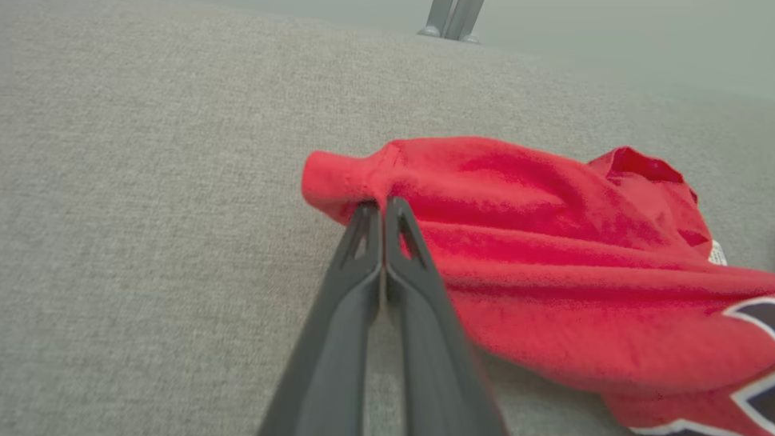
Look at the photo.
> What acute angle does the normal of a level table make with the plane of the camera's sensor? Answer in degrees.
52
